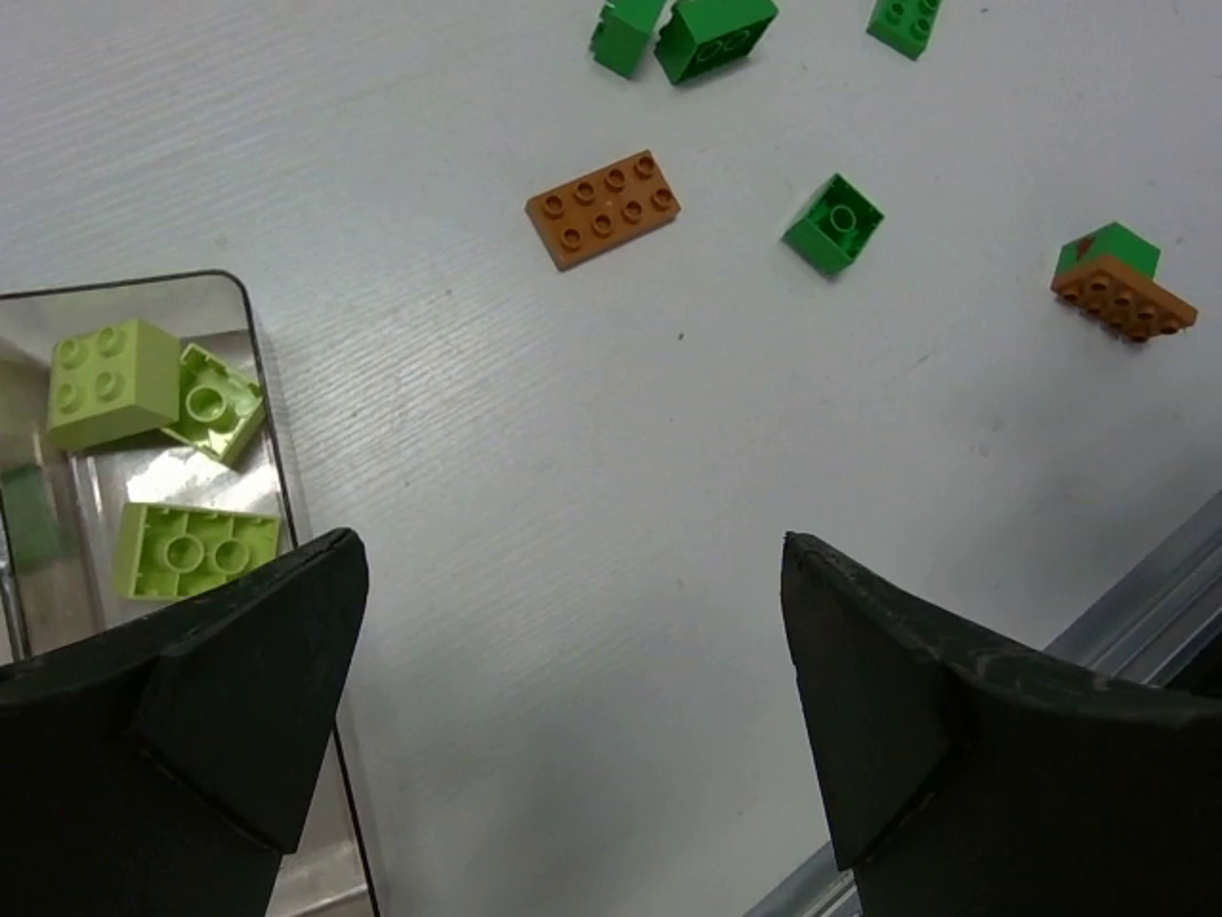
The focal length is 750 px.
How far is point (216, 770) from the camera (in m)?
0.092
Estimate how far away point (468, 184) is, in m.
0.323
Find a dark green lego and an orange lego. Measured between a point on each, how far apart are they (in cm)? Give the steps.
Dark green lego: at (837, 224), depth ≈ 35.6 cm
Orange lego: at (621, 201), depth ≈ 33.2 cm
Offset across the image ≈ 10.4 cm
Depth offset = 35.6 - 33.2 = 2.4 cm
Distance = √(offset across the image² + depth offset²) = √(10.4² + 2.4²) = 10.7 cm
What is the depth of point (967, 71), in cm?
40.5
